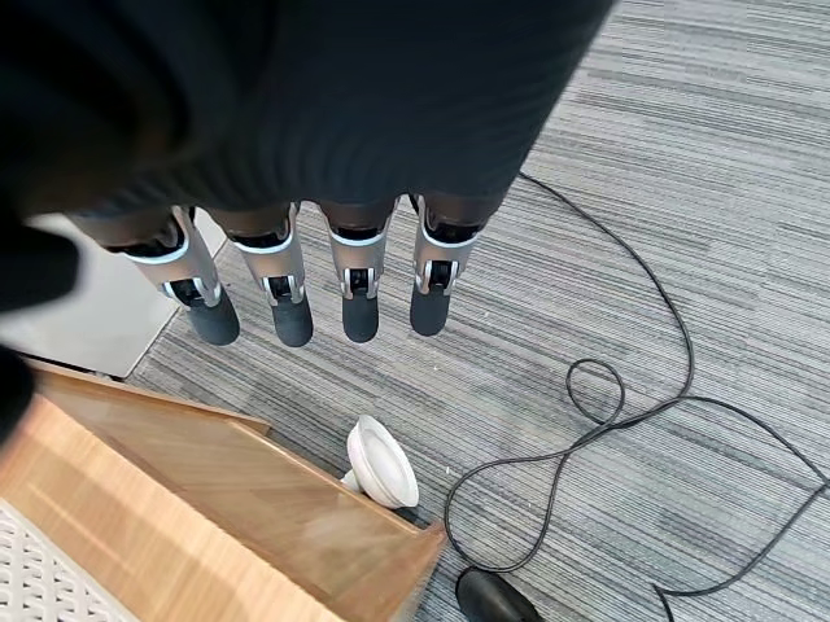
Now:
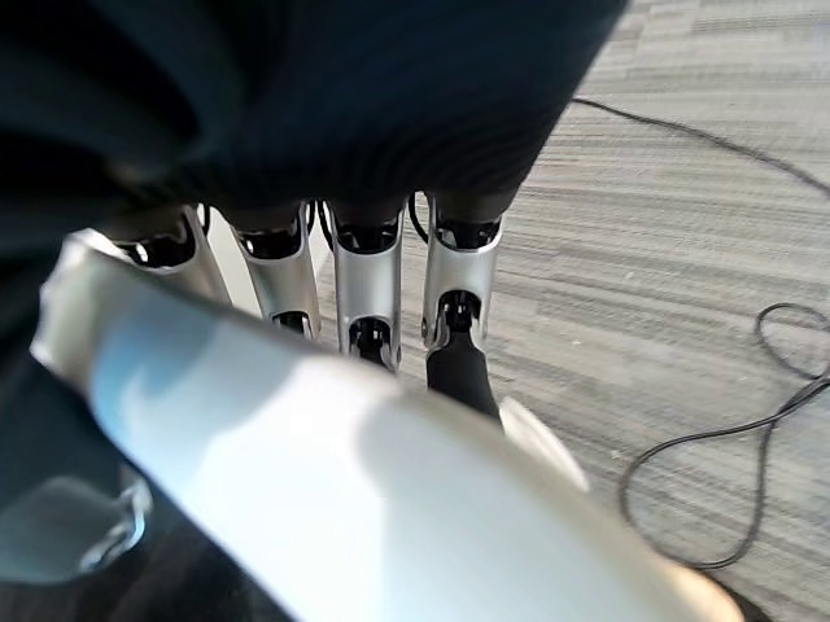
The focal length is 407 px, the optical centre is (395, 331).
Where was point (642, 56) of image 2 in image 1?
hidden
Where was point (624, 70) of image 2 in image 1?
hidden
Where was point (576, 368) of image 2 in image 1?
[431, 389]
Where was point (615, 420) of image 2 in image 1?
[453, 438]
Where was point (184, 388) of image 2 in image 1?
out of view
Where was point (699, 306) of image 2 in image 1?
[532, 350]
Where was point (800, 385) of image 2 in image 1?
[591, 426]
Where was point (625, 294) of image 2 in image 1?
[479, 330]
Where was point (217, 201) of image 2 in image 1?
on the gripper
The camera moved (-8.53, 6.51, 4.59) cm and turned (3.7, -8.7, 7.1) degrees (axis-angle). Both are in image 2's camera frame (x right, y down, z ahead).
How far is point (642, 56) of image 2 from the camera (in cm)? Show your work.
Match in image 1: hidden, so can't triangulate
Estimated depth: about 58.5 cm
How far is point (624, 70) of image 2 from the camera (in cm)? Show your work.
Match in image 1: hidden, so can't triangulate
Estimated depth: about 59.5 cm
